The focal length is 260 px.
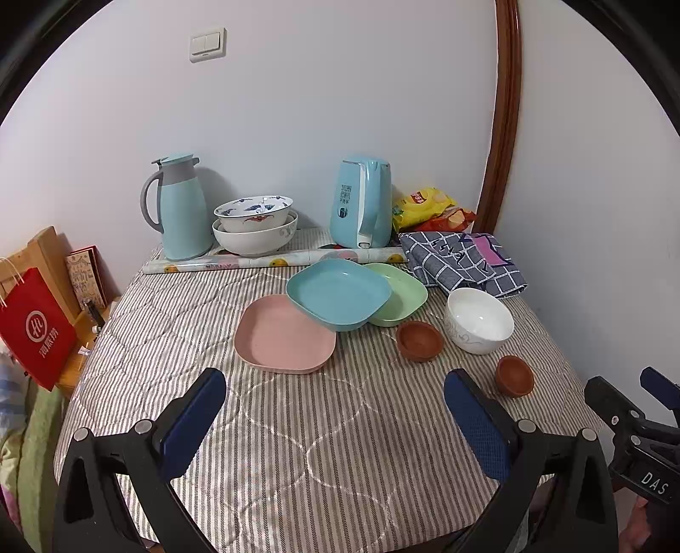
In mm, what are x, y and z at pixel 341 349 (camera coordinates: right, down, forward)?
(8, 78, 376)

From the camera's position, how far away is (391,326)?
0.408 m

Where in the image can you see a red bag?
(36, 328)

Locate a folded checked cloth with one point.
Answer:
(463, 262)

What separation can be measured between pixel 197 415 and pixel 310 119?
2.112ft

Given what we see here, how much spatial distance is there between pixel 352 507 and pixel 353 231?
19.67 inches

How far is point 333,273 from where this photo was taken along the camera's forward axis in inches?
17.54

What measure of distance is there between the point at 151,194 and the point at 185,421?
722 mm

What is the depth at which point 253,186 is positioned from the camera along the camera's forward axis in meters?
0.603

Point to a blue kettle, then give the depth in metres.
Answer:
(366, 202), 0.469 metres

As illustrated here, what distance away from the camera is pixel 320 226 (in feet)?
2.293

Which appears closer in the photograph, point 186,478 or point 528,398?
point 186,478

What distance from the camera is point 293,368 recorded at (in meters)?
0.339

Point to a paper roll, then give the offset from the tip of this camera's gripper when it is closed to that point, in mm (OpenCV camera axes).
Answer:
(272, 262), offset (-128, -102, 386)

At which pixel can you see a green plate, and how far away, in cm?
(402,294), 47.4 cm

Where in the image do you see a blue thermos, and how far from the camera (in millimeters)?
(181, 209), 474 millimeters

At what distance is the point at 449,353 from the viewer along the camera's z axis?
371 mm

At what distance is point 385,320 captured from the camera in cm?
38.8

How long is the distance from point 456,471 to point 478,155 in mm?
796

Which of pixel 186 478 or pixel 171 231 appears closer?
pixel 186 478

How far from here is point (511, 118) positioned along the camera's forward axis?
1.620ft

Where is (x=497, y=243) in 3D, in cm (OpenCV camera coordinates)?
(40.0, -12.8, 55.2)

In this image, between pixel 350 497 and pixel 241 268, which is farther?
pixel 241 268
